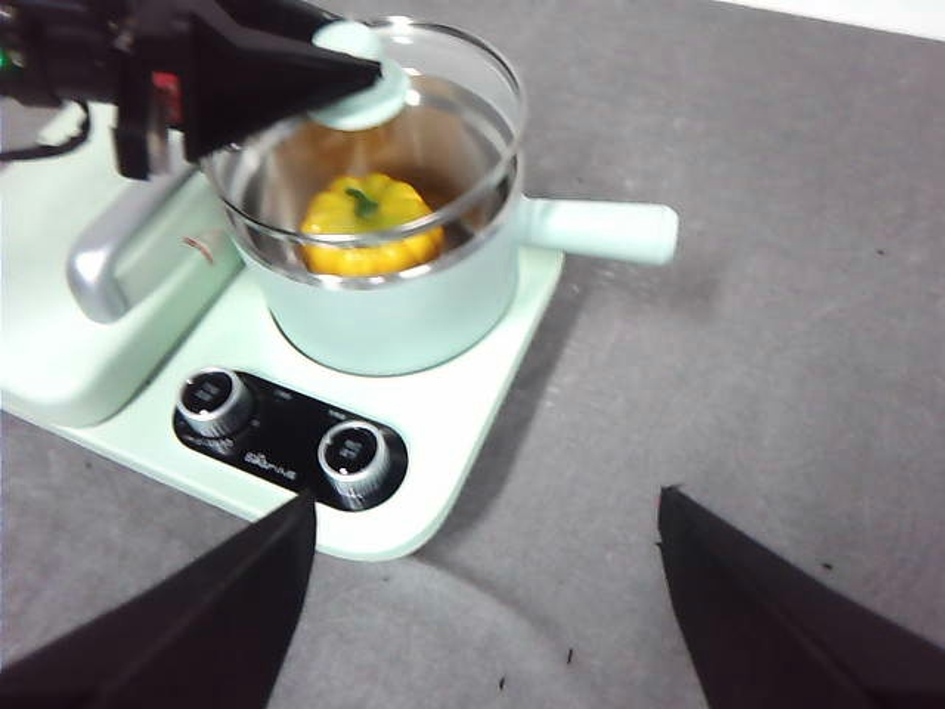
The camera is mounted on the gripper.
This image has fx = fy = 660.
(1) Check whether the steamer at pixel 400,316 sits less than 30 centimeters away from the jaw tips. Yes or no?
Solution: yes
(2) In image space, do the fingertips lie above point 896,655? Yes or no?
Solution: yes
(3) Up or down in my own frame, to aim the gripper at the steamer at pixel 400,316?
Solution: down
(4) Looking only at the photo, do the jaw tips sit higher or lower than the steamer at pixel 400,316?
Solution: lower
